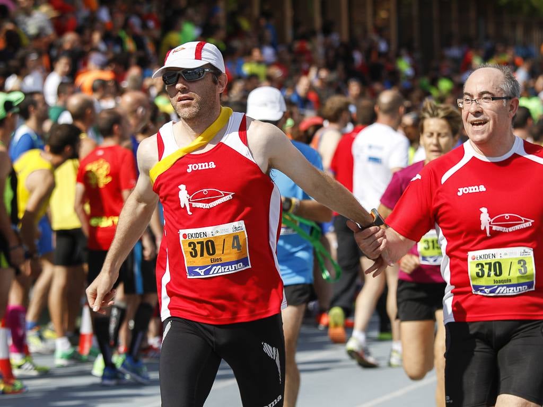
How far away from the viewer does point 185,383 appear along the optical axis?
346 inches

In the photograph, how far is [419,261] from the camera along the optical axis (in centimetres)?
1330

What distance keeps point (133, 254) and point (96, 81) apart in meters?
7.66

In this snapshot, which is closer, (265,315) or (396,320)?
(265,315)

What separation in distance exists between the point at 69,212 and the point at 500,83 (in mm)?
10217

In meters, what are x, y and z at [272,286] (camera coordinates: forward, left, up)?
(9.23, -0.01, -0.38)

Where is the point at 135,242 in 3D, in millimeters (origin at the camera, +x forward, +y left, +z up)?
(9930, 665, -191)

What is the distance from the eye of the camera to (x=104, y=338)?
1661 centimetres

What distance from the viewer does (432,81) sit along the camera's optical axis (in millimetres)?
61562

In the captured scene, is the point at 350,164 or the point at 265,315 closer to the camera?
the point at 265,315

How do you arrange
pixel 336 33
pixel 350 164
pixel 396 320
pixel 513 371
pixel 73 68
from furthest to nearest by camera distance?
pixel 336 33, pixel 73 68, pixel 350 164, pixel 396 320, pixel 513 371

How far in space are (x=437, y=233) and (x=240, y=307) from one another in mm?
1183

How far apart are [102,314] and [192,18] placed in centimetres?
2487

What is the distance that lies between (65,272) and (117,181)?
2471mm

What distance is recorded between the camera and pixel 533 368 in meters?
8.77

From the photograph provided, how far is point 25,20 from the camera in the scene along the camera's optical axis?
3023 centimetres

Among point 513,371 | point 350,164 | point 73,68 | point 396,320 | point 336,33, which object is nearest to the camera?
point 513,371

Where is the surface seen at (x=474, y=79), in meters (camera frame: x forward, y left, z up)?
(9.45, -0.94, 0.58)

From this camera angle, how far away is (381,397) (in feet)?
51.6

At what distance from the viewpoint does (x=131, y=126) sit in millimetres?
18656

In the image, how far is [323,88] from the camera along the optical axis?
129ft

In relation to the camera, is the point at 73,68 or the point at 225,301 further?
the point at 73,68

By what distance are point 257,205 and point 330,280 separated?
4.90m
